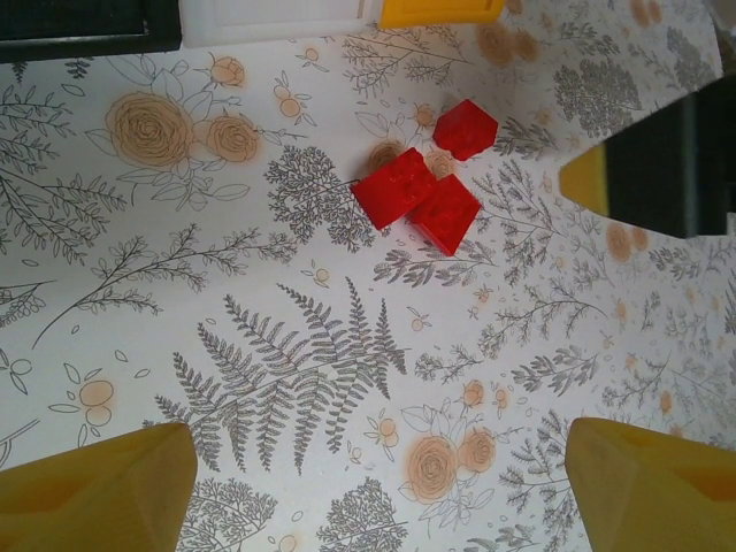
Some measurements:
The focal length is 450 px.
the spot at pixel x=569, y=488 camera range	34.5 centimeters
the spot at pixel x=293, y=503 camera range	23.5 centimeters
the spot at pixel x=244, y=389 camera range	23.1 centimeters
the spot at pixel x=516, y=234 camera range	35.6 centimeters
